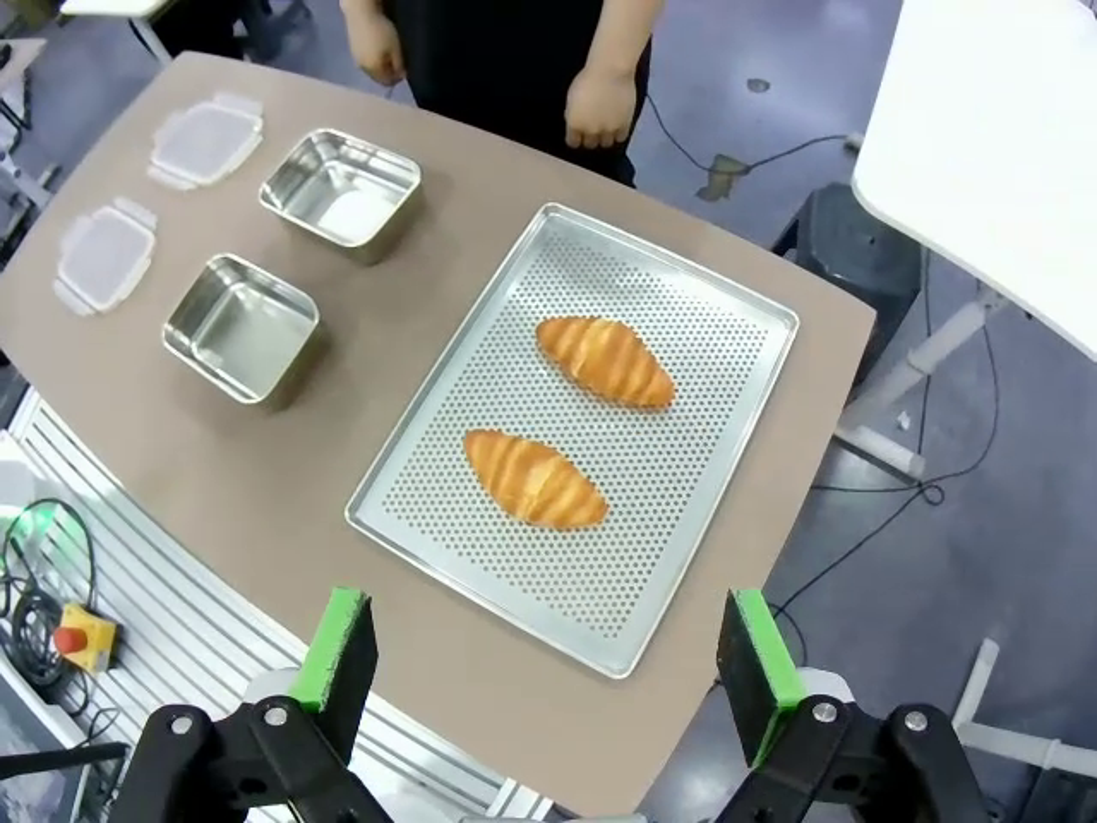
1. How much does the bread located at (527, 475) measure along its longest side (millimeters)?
134 millimeters.
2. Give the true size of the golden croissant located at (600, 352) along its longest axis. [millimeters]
144 millimeters.
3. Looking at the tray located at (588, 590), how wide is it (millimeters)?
308 millimeters.
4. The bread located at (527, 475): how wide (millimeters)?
66 millimeters.
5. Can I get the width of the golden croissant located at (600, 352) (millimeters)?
70 millimeters.
